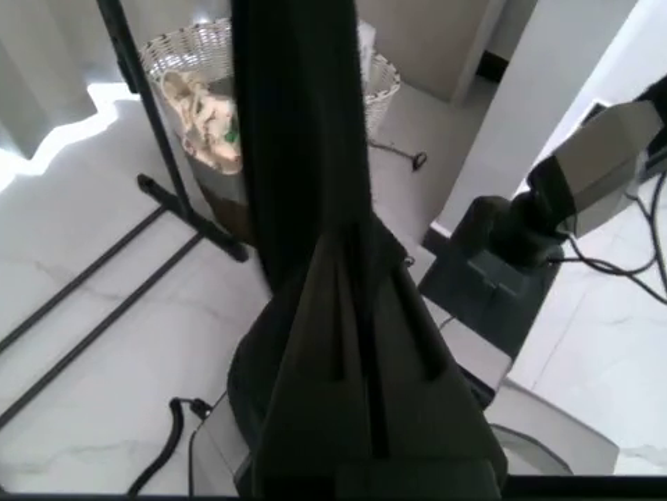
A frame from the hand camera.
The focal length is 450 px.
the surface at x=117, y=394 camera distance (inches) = 38.5
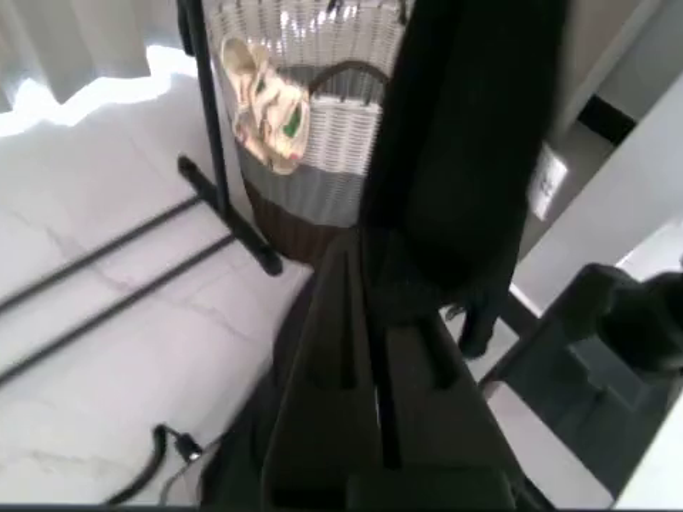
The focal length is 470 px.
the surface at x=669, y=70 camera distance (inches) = 48.5
